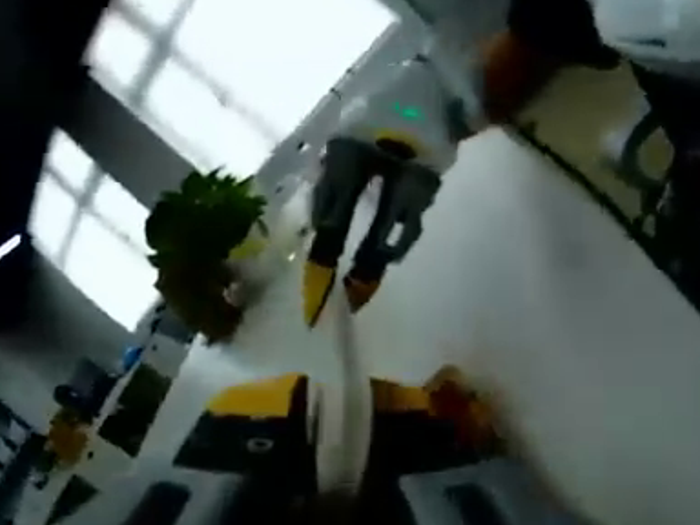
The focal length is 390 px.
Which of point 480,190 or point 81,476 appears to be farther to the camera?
point 81,476

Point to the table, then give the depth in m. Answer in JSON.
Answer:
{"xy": [549, 358], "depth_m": 0.245}

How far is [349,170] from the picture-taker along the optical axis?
25.3 cm

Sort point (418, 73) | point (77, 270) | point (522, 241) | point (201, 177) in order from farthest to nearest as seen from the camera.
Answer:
1. point (77, 270)
2. point (201, 177)
3. point (522, 241)
4. point (418, 73)

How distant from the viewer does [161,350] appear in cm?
298.9

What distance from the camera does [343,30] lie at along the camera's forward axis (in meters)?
2.04

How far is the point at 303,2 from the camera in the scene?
1941mm

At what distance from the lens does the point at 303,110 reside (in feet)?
7.75

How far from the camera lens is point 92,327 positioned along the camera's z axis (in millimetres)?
3646

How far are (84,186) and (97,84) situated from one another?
3.219 feet

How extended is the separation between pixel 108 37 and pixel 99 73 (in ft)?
1.01

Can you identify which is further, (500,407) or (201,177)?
(201,177)

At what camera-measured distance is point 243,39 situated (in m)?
2.09

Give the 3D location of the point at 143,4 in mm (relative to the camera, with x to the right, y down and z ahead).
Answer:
(-1445, -1763, 1923)

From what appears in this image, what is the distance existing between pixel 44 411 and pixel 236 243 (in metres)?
4.39

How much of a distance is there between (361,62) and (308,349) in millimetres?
2090

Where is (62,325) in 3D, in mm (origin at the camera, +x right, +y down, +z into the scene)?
(-3444, 914, 3657)

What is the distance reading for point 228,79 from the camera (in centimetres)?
224.9
